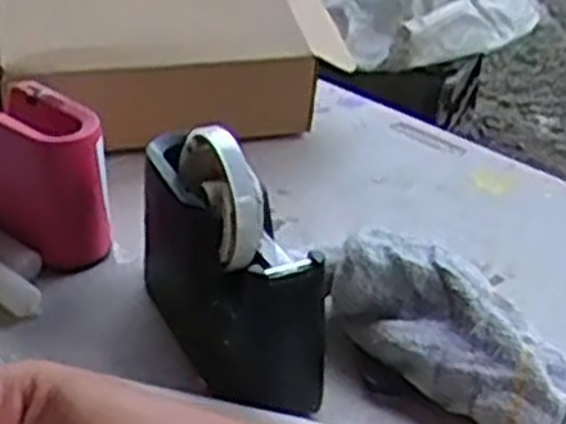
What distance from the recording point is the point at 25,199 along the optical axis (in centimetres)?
63.9

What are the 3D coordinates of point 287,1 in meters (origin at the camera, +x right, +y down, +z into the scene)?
(0.004, -0.189, 0.861)

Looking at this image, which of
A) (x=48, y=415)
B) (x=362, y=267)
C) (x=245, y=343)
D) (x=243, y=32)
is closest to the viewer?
(x=48, y=415)

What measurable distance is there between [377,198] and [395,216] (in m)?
0.024

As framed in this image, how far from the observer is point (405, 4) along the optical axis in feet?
7.573

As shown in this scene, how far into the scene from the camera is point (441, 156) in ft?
2.716

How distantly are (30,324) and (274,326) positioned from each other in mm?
179

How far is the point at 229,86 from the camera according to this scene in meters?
0.780

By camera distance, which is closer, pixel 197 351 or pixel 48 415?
pixel 48 415

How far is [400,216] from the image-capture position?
74.7 centimetres

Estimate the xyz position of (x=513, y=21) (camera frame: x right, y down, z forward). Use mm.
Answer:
(593, -489, 2492)

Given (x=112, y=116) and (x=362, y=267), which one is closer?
(x=362, y=267)

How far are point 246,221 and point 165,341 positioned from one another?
0.397ft

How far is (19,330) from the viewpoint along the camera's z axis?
23.53 inches

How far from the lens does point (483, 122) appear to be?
2708 millimetres

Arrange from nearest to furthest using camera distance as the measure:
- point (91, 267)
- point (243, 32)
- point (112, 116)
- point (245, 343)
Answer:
point (245, 343) < point (91, 267) < point (112, 116) < point (243, 32)

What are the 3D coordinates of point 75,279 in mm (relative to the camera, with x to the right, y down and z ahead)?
(-145, 47, 647)

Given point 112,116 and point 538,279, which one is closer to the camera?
point 538,279

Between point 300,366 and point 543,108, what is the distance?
2490 mm

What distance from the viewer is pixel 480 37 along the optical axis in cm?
235.3

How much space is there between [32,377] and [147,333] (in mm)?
336

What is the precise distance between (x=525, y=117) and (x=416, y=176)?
208.4cm

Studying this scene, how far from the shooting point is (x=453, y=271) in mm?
575
